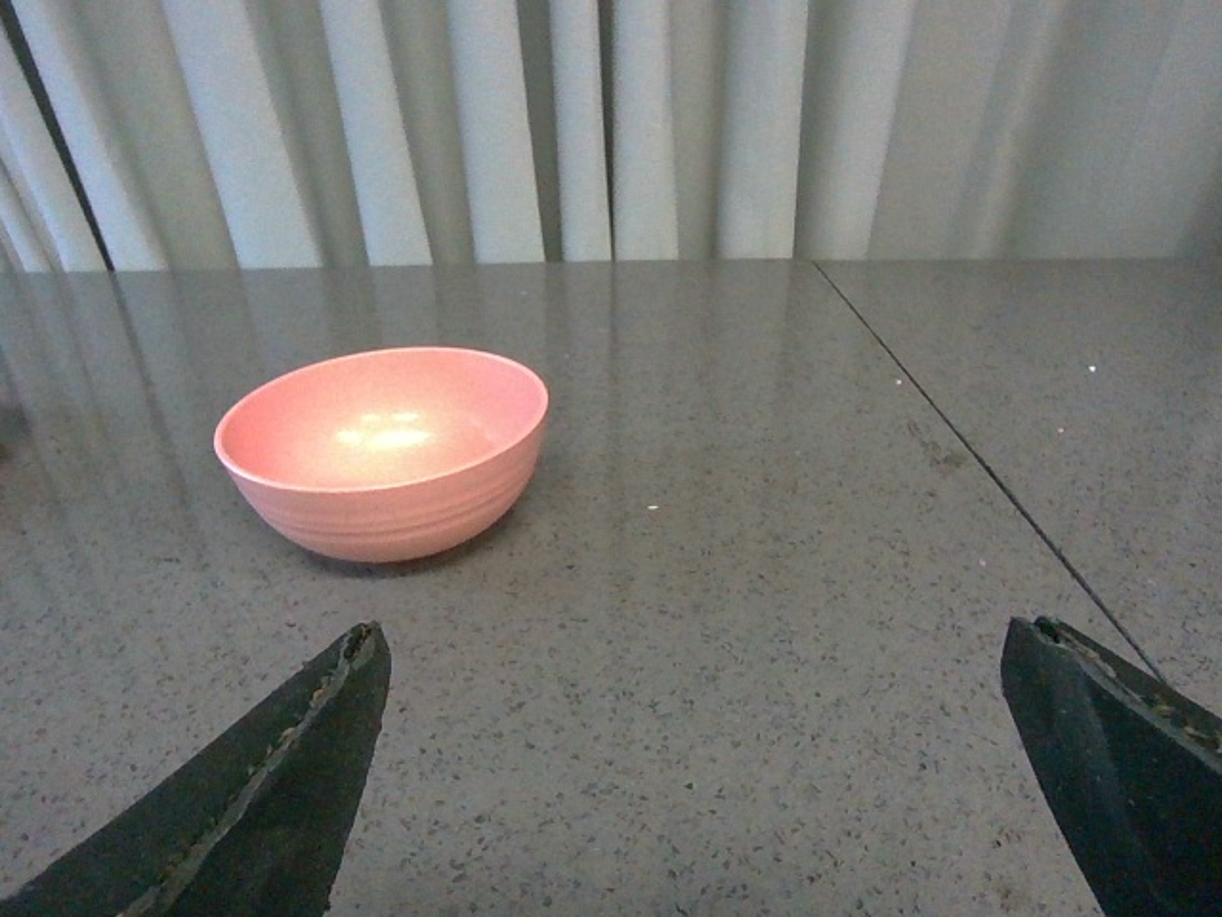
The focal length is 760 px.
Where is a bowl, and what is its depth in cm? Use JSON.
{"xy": [379, 453], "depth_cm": 38.6}
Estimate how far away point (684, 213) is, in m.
0.721
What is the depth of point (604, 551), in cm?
33.0
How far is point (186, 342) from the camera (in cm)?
56.2
